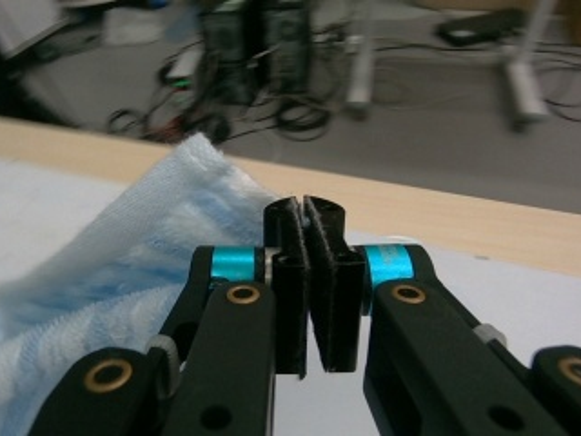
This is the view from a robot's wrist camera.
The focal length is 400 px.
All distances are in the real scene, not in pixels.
est. distance the spot at (x=474, y=153) to the spot at (x=111, y=60): 1.79 m.
viewer distance to the spot at (x=474, y=153): 1.37 m.
excess range of the spot at (x=569, y=66) relative to the spot at (x=46, y=148): 1.33 m.
the spot at (x=394, y=146) range from camera: 1.41 m.
